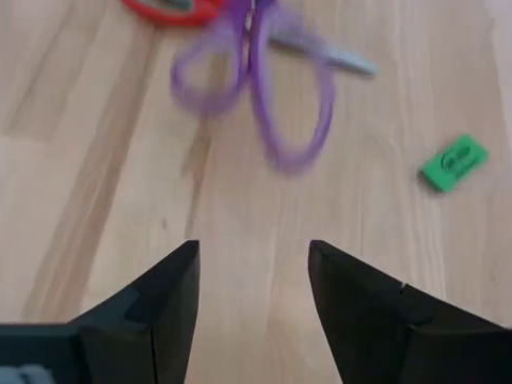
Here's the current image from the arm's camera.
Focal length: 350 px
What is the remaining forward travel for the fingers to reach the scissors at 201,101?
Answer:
The scissors at 201,101: 13.1 centimetres.
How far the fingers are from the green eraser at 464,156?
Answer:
That's about 17.3 centimetres.
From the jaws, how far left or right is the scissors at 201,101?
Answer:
I'd say 2.3 centimetres left.
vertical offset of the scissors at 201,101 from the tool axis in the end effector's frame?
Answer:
Go 3.3 centimetres up.
